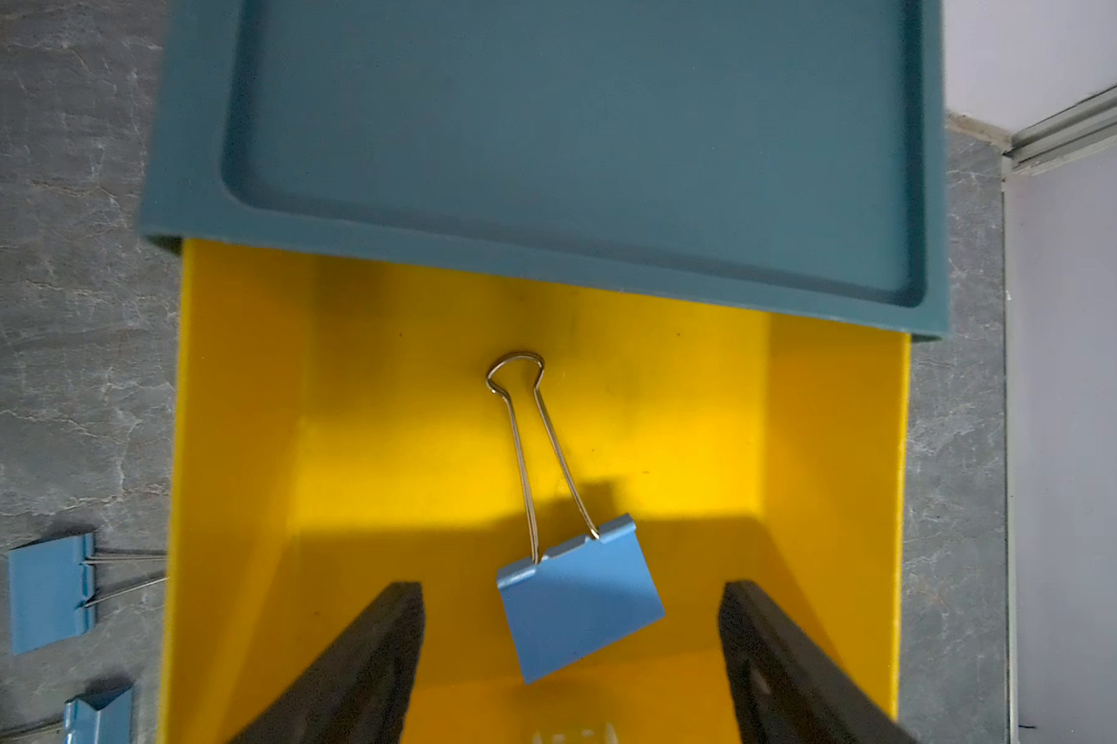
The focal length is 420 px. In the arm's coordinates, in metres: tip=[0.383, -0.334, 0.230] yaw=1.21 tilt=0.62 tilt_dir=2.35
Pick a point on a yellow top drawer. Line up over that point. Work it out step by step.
Yellow top drawer: pixel (234, 451)
Where the gripper would land: (521, 535)
Gap right in the picture ≈ -0.074 m
Gap up in the picture ≈ 0.032 m
Picture right, in the arm's axes = (cos(yaw), sin(yaw)) = (cos(1.21), sin(1.21)) = (0.353, 0.936)
Picture up, in the arm's axes = (-sin(yaw), cos(yaw)) = (-0.936, 0.353)
Move = gap right * picture right + gap up * picture up = -0.074 * (0.353, 0.936) + 0.032 * (-0.936, 0.353) = (-0.056, -0.058) m
New position = tip + move = (0.383, -0.334) + (-0.056, -0.058) = (0.327, -0.392) m
Distance to move = sqrt((-0.056)^2 + (-0.058)^2) = 0.081 m
Lined up before moving (within 0.02 m)? 0.081 >= 0.02, so no
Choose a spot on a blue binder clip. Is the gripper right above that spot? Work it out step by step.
Blue binder clip: pixel (583, 612)
Where the gripper would land: (521, 535)
Gap right in the picture ≈ 0.019 m
Gap up in the picture ≈ -0.022 m
Picture right, in the arm's axes = (cos(yaw), sin(yaw)) = (cos(1.21), sin(1.21)) = (0.353, 0.936)
Picture up, in the arm's axes = (-sin(yaw), cos(yaw)) = (-0.936, 0.353)
Move = gap right * picture right + gap up * picture up = 0.019 * (0.353, 0.936) + (-0.022) * (-0.936, 0.353) = (0.027, 0.010) m
New position = tip + move = (0.383, -0.334) + (0.027, 0.010) = (0.410, -0.324) m
Distance to move = sqrt(0.027^2 + 0.010^2) = 0.029 m
Lined up (within 0.02 m)? 0.029 >= 0.02, so no
